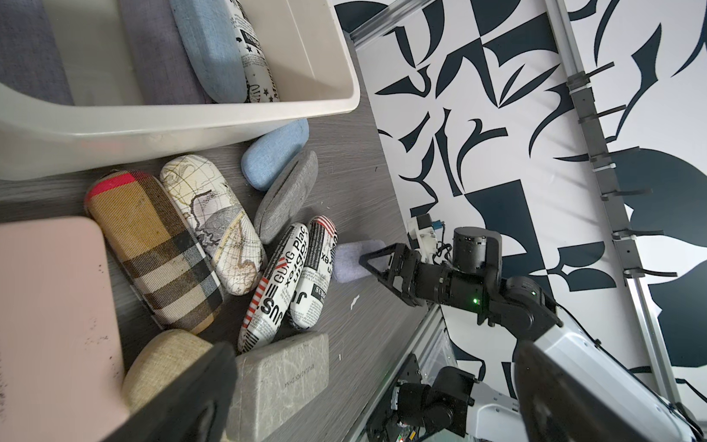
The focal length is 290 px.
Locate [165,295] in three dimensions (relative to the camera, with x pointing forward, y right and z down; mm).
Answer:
(273, -167, 61)

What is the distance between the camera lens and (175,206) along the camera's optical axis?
29.6 centimetres

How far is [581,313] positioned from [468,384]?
1.271 ft

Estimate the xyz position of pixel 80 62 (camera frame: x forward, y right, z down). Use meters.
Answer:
(0.271, -0.253, -0.138)

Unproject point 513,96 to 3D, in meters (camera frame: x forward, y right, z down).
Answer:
(0.649, 0.380, -0.277)

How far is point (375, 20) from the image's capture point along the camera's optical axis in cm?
75.7

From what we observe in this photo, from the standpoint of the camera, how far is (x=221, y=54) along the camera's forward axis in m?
0.29

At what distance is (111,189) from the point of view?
0.25 meters

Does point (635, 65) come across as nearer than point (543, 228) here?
Yes

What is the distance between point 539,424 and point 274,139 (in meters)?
0.40

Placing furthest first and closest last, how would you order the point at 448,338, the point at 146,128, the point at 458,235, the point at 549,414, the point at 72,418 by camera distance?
the point at 448,338 > the point at 458,235 > the point at 72,418 > the point at 146,128 > the point at 549,414

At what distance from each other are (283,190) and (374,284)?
0.32 metres

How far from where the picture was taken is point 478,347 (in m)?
0.83

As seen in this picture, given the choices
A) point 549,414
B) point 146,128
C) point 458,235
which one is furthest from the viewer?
point 458,235

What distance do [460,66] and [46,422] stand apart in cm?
83.5

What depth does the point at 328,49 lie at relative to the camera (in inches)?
13.63

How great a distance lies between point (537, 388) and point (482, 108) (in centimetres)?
73.3

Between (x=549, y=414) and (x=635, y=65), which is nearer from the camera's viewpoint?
(x=549, y=414)

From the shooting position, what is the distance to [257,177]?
0.39 m

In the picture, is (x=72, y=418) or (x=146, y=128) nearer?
(x=146, y=128)

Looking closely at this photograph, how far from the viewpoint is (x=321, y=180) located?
0.55 metres

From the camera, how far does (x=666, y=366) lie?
0.59m

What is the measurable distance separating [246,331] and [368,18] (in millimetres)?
779
